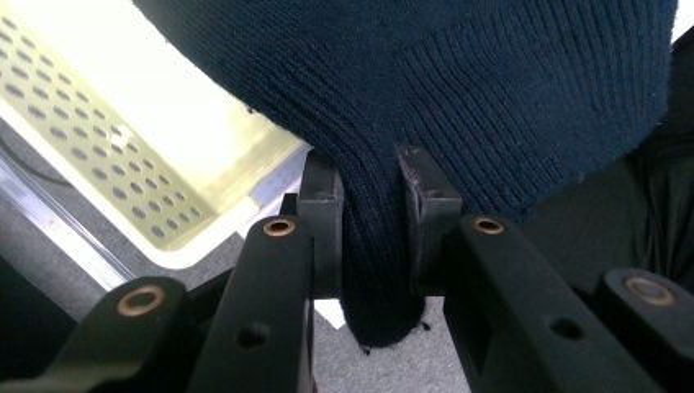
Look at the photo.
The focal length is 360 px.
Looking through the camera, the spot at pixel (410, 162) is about 10.1 cm away.
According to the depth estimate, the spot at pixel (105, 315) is 5.8 cm from the camera.
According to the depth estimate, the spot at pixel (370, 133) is 10.6 cm from the camera.
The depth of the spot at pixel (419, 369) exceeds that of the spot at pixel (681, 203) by 64.7 cm.
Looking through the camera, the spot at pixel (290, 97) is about 10.4 cm away.
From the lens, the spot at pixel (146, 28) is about 24.4 cm away.
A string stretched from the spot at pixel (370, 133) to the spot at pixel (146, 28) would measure 22.4 cm.
